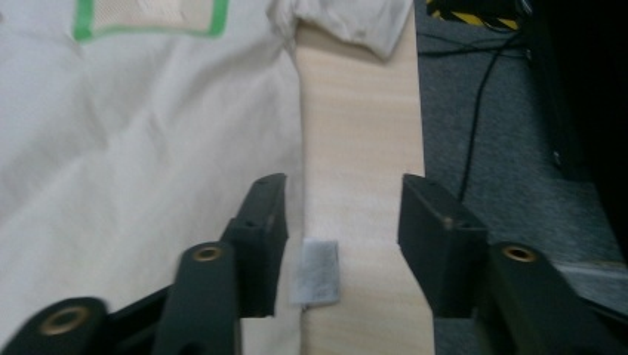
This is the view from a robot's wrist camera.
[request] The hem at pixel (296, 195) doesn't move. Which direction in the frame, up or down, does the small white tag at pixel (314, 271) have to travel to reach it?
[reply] Up.
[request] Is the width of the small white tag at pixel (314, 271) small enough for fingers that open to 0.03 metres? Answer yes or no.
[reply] Yes.
